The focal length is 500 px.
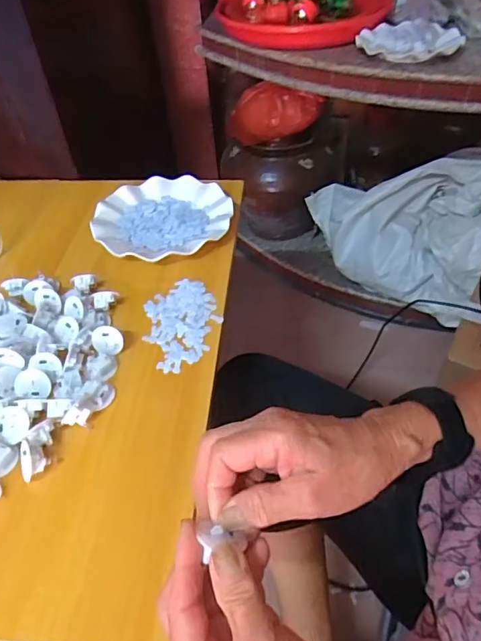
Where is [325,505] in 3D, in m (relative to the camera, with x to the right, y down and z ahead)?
(0.051, 0.108, 0.304)

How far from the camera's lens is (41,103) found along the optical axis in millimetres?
725

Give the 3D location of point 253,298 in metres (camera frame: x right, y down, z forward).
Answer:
(0.039, -0.069, 1.463)

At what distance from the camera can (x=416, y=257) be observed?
1050mm

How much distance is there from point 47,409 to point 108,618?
0.183 metres

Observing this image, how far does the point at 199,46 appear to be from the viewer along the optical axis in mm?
1108

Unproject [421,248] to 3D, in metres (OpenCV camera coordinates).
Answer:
(0.387, -0.155, 1.044)

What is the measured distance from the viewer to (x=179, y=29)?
106.3cm

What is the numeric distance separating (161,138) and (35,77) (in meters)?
0.714

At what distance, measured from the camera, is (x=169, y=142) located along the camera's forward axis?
1417 mm

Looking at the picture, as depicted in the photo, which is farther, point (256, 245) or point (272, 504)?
point (256, 245)

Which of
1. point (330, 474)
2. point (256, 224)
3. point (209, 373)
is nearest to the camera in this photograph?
point (330, 474)

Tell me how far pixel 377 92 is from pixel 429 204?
1.178 ft

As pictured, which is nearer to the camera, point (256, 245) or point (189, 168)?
point (256, 245)

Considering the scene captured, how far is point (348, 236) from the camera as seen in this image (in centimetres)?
109.2

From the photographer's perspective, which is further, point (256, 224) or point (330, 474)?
point (256, 224)

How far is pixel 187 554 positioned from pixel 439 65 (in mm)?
834

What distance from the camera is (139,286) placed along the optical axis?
2.044 ft

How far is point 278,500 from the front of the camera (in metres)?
0.307

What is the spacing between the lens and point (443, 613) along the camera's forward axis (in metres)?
0.375

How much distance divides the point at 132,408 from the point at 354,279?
77.9 centimetres

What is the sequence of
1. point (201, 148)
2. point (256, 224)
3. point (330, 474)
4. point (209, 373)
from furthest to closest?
point (201, 148) > point (256, 224) > point (209, 373) > point (330, 474)

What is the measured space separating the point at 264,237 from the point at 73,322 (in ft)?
2.919
